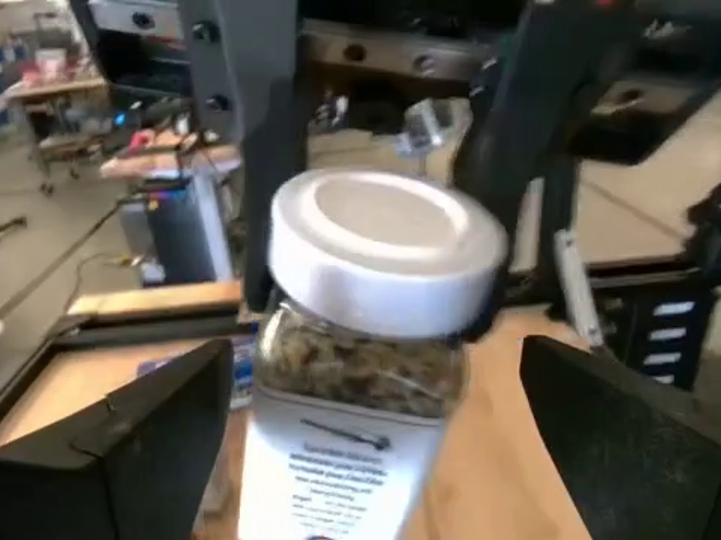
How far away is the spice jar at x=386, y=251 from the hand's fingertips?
Distance is 3.9 cm.
